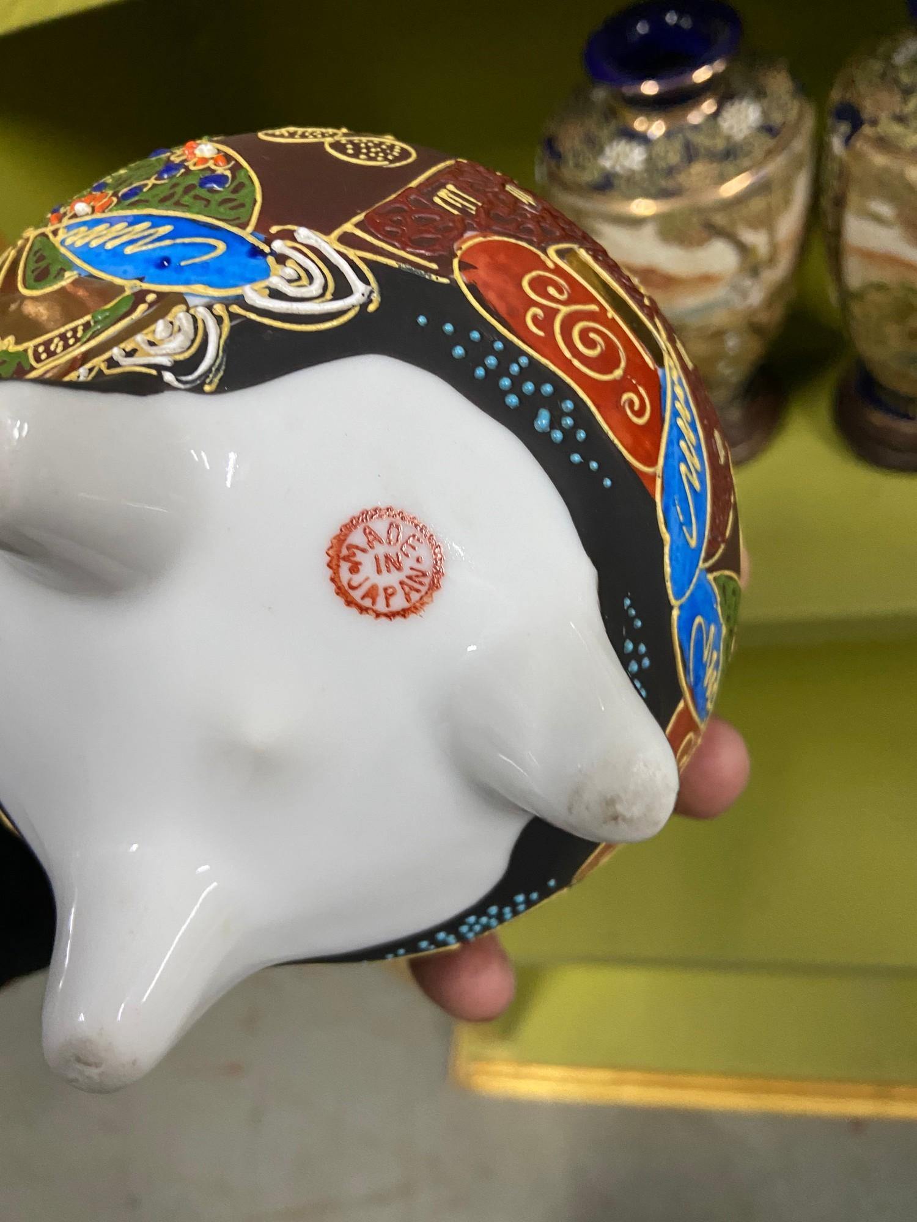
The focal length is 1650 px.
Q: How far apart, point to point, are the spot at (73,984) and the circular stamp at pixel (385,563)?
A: 6.8 centimetres
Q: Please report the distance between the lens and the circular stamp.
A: 21.5 centimetres
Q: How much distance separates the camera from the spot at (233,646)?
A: 21.5 centimetres
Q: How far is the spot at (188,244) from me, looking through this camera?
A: 22.8 centimetres
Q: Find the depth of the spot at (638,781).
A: 20.6 centimetres
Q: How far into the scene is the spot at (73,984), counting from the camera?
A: 21.4 centimetres
